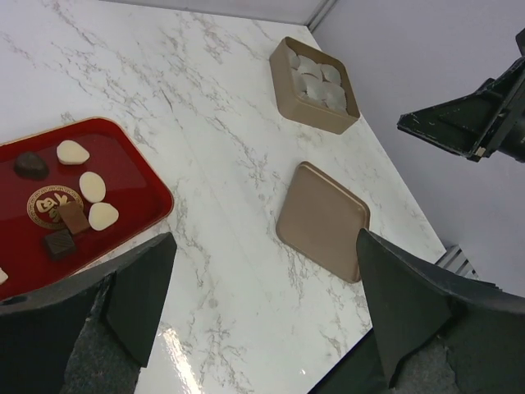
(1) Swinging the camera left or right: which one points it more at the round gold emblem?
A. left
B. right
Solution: A. left
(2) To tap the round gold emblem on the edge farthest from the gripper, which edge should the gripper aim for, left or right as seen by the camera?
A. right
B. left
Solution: B. left
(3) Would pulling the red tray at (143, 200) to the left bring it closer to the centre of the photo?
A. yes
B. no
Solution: B. no
